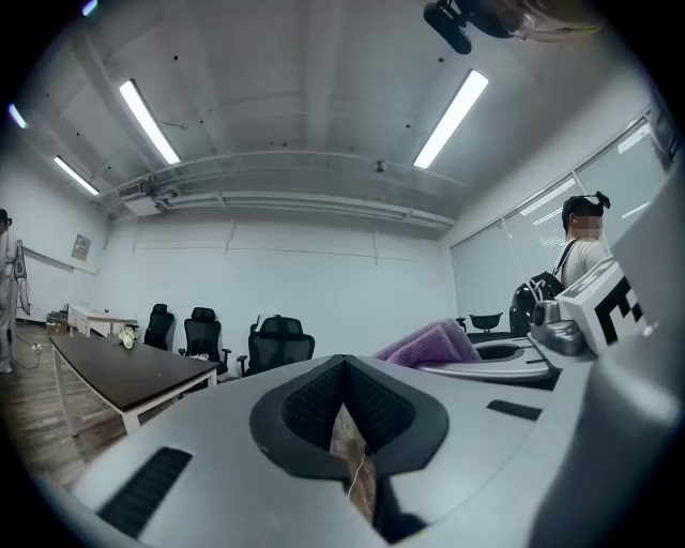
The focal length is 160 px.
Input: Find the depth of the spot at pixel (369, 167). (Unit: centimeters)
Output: The camera is 228 centimeters from the spot at pixel (369, 167).
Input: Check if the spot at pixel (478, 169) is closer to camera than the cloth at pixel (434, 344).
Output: No
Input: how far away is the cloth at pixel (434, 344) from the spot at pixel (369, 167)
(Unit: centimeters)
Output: Somewhere around 285 centimeters.
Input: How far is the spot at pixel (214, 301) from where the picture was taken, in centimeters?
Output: I'd say 205 centimeters.
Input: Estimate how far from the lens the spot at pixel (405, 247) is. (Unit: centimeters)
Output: That's 275 centimeters.
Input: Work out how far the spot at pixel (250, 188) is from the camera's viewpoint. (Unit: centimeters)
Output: About 239 centimeters from the camera.
